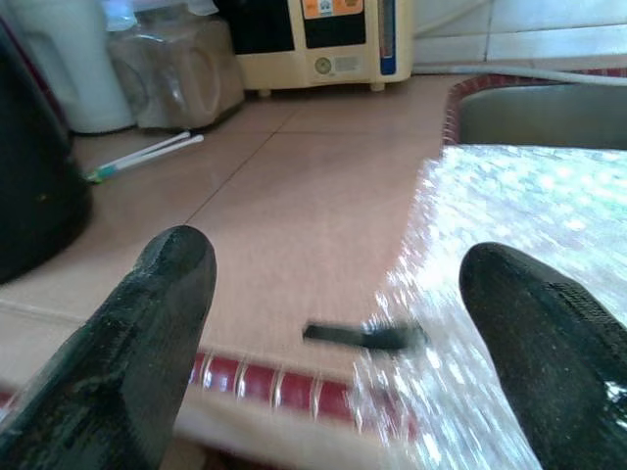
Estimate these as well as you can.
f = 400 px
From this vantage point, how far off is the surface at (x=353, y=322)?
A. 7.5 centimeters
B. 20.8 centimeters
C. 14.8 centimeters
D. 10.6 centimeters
B. 20.8 centimeters
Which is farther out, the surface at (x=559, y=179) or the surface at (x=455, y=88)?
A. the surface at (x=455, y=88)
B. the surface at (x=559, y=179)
A. the surface at (x=455, y=88)
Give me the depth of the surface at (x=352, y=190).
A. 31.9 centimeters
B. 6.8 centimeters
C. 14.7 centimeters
A. 31.9 centimeters
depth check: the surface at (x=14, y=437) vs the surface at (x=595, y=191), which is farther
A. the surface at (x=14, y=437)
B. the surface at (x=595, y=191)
B. the surface at (x=595, y=191)
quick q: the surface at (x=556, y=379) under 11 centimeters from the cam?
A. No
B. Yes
B. Yes
